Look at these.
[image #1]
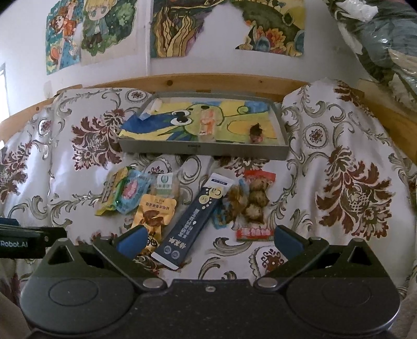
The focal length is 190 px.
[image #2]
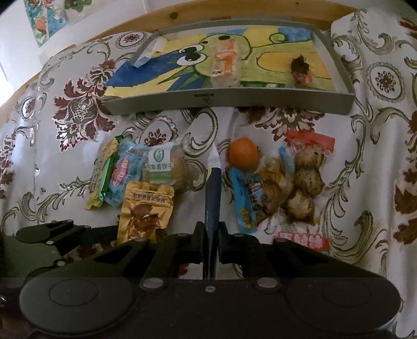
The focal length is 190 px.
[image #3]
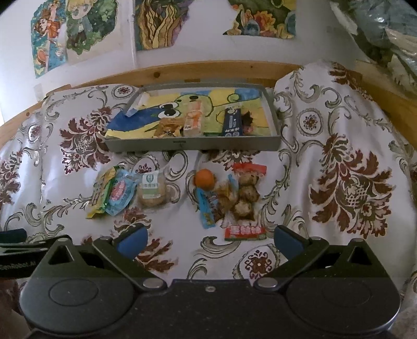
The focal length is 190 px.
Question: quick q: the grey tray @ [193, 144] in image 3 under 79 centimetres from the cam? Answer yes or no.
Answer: Yes.

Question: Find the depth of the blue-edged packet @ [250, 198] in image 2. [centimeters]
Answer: 19.9 centimetres.

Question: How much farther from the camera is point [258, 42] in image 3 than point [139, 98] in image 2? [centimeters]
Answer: 27.0 centimetres.

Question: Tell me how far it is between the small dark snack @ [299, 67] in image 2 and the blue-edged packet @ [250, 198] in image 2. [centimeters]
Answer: 21.2 centimetres.

